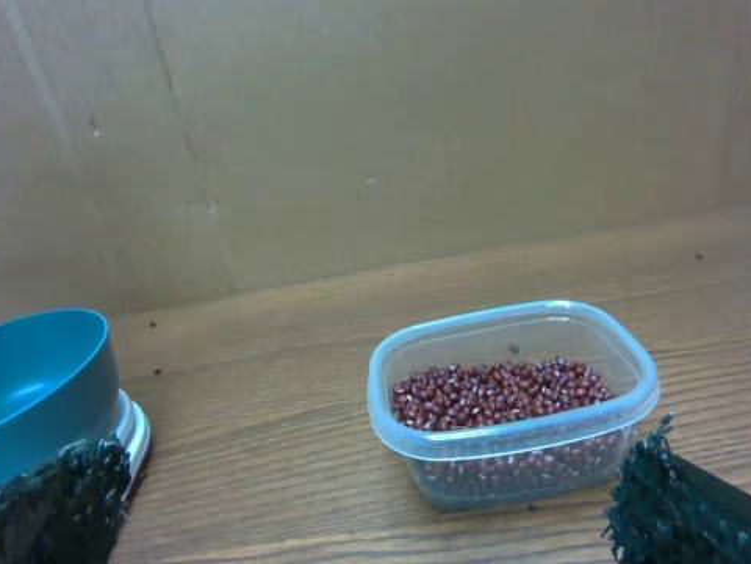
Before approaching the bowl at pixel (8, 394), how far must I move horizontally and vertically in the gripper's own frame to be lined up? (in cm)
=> left: 29.5; down: 17.8
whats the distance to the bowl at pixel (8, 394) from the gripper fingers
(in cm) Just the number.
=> 42.7
